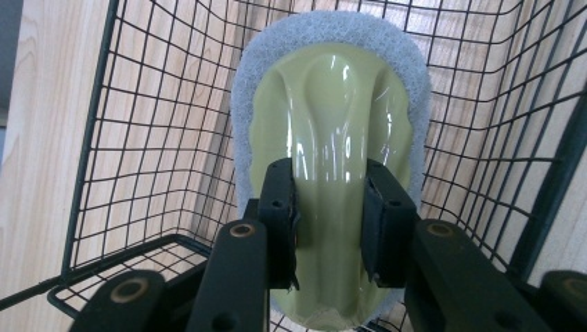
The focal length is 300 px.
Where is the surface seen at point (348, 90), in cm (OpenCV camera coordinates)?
(1.5, -2.2, 8.5)

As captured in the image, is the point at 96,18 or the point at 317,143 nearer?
the point at 317,143

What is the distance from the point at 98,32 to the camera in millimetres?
219

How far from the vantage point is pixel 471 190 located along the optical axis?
14.4 centimetres

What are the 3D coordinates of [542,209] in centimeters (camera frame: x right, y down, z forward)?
(5.5, 1.0, 6.6)

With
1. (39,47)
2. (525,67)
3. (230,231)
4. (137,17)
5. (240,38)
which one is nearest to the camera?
(230,231)

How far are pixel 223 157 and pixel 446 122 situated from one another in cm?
12.5

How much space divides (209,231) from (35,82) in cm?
20.0

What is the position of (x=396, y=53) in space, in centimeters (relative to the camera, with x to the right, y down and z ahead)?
(3.6, -3.9, 10.4)

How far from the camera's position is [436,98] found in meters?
0.146

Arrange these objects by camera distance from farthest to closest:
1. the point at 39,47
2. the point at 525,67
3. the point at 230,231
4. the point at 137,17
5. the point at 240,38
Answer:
1. the point at 39,47
2. the point at 137,17
3. the point at 240,38
4. the point at 525,67
5. the point at 230,231

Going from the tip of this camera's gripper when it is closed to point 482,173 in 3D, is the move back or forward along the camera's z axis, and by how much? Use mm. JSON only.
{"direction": "forward", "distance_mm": 29}

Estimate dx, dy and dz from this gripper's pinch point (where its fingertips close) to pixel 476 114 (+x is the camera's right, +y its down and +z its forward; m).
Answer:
(0.077, -0.032, 0.028)

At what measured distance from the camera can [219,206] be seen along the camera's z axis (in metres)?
0.190

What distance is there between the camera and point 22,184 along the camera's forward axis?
25.5 centimetres

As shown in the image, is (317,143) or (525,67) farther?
(525,67)

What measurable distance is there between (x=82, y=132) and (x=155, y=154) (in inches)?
2.98

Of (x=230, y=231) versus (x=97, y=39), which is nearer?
(x=230, y=231)

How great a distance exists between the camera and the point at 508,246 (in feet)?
0.460

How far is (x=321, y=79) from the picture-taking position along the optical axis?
0.087 metres

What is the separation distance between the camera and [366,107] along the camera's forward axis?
85 millimetres

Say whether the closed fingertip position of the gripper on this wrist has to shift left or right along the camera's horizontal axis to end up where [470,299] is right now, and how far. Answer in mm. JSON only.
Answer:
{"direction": "right", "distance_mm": 20}

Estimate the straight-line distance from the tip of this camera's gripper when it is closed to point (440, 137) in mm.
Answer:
74

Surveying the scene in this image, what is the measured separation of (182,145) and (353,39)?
0.445ft

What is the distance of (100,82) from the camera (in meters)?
0.113

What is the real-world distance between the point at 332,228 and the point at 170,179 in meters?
0.134
